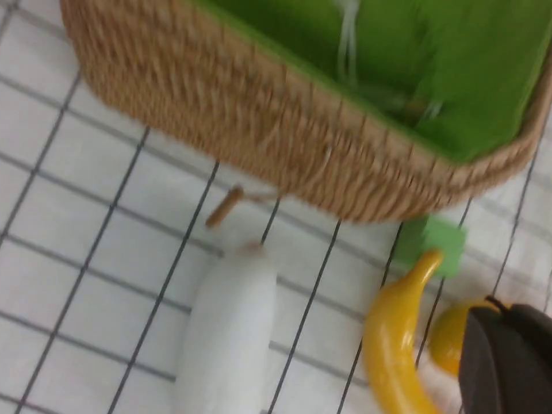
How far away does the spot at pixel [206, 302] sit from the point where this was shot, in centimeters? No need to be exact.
Approximately 32 cm.
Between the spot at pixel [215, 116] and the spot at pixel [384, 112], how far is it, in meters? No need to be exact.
0.14 m or so.
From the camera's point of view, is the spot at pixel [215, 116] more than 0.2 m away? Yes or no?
yes
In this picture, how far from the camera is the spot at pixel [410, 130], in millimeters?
358 mm from the camera.
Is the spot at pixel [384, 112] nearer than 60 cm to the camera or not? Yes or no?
yes
